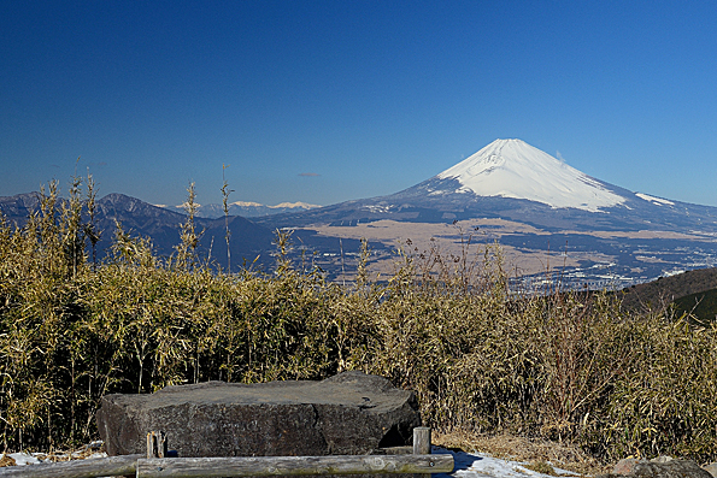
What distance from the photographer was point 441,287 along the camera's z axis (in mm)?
8667

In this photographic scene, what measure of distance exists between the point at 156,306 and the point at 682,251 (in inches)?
1605

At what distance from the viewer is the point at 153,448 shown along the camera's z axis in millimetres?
4460

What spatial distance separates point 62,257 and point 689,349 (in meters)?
6.20

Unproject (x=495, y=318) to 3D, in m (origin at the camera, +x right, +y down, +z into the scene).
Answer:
(1.45, 0.84, 8.28)

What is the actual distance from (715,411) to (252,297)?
175 inches

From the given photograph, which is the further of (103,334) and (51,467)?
(103,334)

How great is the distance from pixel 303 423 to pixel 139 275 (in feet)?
9.85

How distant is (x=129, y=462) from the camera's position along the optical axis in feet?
14.5

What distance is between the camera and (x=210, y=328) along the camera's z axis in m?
7.49

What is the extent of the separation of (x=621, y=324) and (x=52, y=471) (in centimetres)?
561

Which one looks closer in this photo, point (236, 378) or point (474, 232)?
point (236, 378)

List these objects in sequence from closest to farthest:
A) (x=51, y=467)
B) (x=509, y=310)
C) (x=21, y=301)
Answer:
(x=51, y=467)
(x=21, y=301)
(x=509, y=310)

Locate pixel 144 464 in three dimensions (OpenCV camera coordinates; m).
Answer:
(-1.13, 1.20, 4.38)

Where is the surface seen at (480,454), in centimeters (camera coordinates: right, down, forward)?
(112, 199, 722)

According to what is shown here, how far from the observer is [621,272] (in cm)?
1108

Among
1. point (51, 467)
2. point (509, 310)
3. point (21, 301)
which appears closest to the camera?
point (51, 467)

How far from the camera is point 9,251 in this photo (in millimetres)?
7948

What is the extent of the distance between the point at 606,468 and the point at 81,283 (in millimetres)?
5071

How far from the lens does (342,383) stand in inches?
269

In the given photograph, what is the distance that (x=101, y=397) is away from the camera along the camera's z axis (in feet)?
20.8

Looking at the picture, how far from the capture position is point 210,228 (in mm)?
8883
